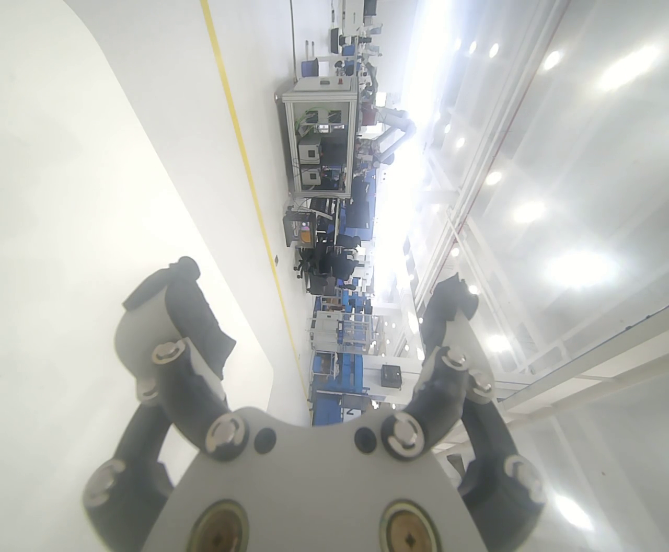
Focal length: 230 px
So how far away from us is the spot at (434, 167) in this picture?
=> 19.7 ft from the camera.
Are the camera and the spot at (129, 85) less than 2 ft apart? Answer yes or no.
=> No
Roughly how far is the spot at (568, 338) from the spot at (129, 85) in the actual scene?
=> That's roughly 19.6 ft.
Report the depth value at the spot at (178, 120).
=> It's roughly 4.1 ft from the lens.
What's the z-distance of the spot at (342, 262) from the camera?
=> Looks like 14.6 ft.
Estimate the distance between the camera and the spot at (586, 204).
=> Looks like 11.5 ft.
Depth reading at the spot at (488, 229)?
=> It's 17.5 ft away.
